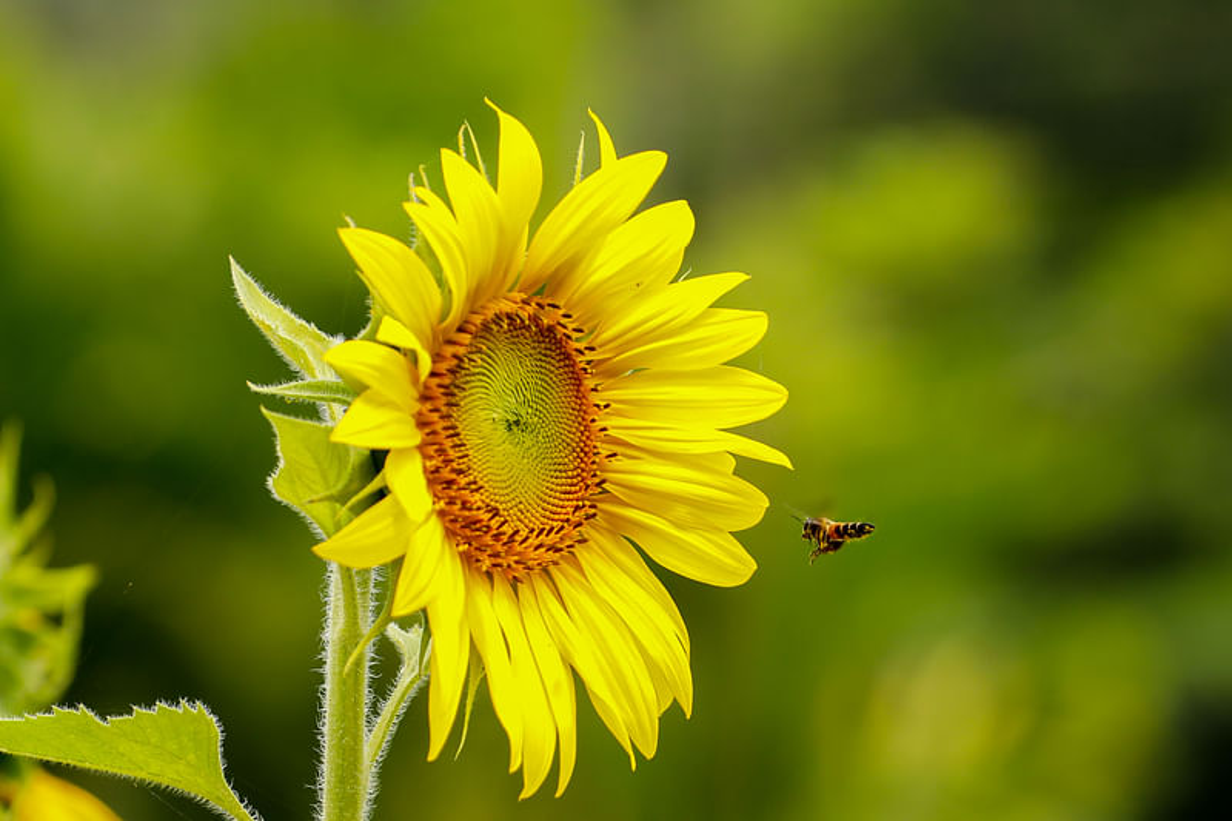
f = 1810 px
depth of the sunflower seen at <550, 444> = 38 centimetres.
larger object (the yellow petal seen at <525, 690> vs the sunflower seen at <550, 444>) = The sunflower.
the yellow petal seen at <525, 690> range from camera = 33 centimetres.
